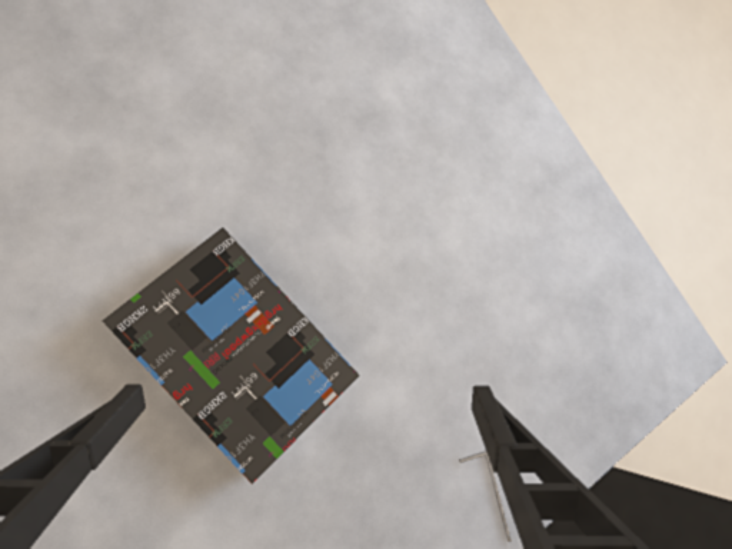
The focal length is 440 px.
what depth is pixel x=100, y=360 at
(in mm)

364mm from the camera.

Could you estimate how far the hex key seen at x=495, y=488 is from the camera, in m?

Depth: 0.406m.

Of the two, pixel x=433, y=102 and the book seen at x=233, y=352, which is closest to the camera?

The closer one is the book seen at x=233, y=352.

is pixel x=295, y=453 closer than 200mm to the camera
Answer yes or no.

no

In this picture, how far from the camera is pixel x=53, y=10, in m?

0.415m.

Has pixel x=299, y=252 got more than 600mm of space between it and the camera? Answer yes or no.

no

